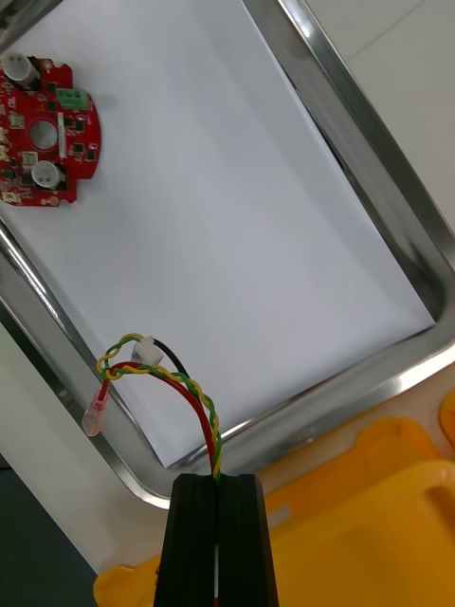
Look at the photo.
- farthest of the metal tray at (374, 157) and the spot at pixel (31, 327): the spot at pixel (31, 327)
- sensor-to-spot at pixel (263, 7) distance: 8 in
- direct distance the metal tray at (374, 157)–the spot at pixel (98, 270): 7 in
- the spot at pixel (440, 244) distance to camera: 8 in
- camera range to the spot at pixel (131, 35): 9 in
- the spot at pixel (98, 270) distance from viewpoint: 10 in
- measured depth of the spot at pixel (130, 221): 10 in
